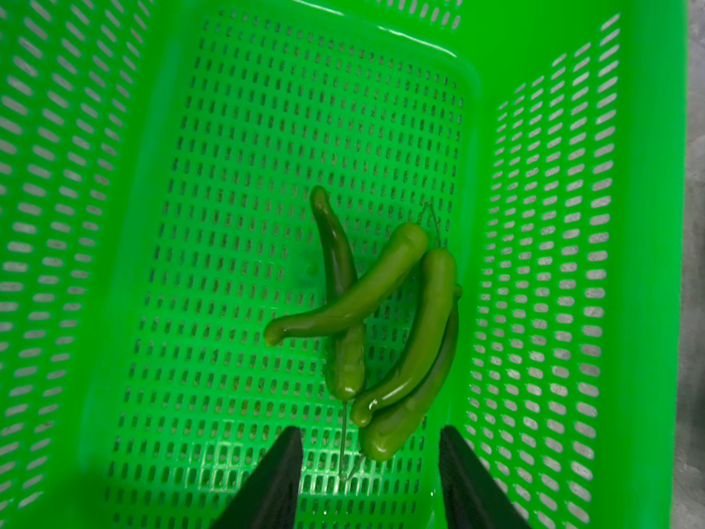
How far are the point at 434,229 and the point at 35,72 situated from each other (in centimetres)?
18.8

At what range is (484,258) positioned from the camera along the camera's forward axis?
0.565 ft

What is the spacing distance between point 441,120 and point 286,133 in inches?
3.93

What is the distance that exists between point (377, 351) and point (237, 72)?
6.80 inches

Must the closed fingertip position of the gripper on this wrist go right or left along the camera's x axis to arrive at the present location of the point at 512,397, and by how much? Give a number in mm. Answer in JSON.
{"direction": "right", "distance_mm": 73}

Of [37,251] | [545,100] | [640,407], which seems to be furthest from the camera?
[545,100]

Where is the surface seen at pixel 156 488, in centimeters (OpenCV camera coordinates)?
(-10.0, 10.7, 15.6)

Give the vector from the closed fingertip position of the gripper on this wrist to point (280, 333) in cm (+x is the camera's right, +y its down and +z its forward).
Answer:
(-4.2, -2.0, 5.5)

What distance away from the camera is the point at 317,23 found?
7.37 inches

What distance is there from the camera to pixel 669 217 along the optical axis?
10.0cm

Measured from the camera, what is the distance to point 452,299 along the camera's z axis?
16.1 cm

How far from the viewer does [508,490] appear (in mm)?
135

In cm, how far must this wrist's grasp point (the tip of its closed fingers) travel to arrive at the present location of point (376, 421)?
5.8

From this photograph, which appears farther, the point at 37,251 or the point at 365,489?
the point at 365,489

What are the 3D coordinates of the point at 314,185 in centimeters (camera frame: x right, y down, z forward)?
(-2.2, -4.4, 17.8)

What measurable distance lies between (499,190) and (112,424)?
23.9 centimetres

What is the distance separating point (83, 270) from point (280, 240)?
0.292 feet

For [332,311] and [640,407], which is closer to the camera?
[640,407]

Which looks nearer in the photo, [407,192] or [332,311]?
[332,311]

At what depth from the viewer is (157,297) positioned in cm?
16.3

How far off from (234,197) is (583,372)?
0.187 m

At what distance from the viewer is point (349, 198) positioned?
0.597ft

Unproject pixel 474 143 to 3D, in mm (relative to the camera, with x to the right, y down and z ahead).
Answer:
(82, -76, 194)

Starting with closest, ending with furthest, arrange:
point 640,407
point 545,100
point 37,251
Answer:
point 640,407, point 37,251, point 545,100

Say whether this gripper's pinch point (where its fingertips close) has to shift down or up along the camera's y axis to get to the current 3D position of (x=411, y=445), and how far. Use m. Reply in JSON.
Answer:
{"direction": "down", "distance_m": 0.049}

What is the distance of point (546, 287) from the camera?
134 millimetres

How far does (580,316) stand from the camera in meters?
0.117
